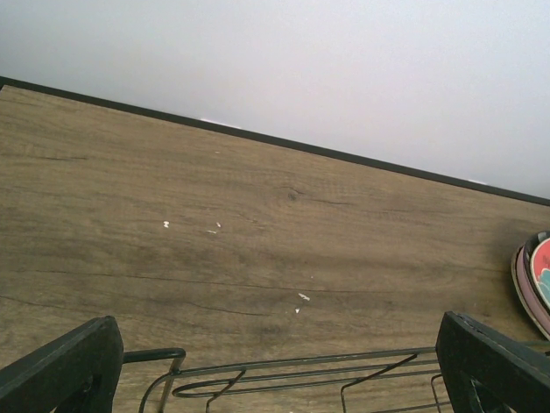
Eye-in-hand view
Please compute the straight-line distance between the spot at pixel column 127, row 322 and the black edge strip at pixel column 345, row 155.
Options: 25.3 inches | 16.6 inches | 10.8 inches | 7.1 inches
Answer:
16.6 inches
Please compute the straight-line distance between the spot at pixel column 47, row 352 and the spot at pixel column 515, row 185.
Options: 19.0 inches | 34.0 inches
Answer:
34.0 inches
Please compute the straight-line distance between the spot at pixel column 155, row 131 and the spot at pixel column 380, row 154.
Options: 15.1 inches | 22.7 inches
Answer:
15.1 inches
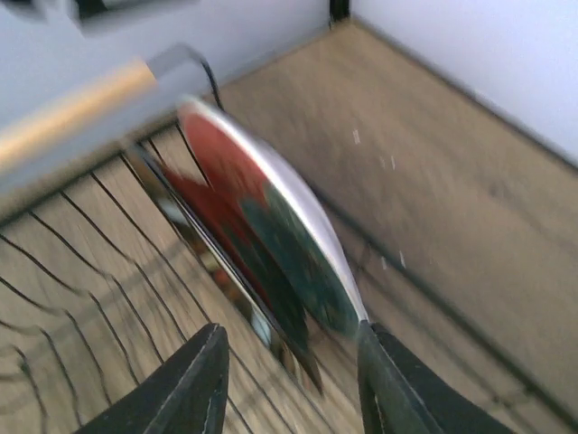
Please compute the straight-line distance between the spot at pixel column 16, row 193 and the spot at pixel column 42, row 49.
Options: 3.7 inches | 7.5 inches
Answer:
7.5 inches
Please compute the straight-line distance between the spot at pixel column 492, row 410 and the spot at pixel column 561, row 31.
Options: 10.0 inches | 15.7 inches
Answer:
15.7 inches
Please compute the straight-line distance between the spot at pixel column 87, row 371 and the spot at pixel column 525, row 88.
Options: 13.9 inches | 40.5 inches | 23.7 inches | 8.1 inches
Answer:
23.7 inches
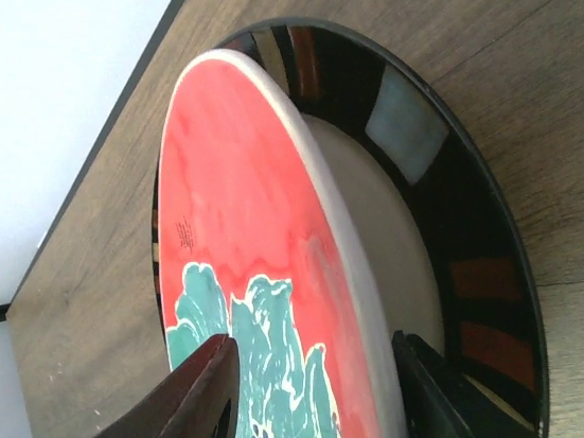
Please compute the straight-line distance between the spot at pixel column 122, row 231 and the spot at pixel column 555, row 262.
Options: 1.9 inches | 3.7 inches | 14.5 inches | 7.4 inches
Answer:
14.5 inches
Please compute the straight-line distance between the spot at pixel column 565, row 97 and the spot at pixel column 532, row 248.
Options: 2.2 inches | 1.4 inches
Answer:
2.2 inches
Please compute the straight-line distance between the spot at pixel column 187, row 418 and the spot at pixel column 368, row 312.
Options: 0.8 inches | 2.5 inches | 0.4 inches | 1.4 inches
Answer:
1.4 inches
